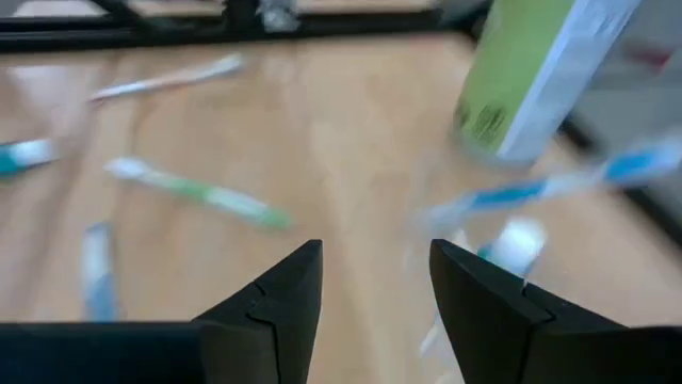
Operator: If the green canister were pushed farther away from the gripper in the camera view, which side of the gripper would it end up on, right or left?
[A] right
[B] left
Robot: A
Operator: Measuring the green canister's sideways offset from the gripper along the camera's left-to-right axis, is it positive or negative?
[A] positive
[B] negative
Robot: A
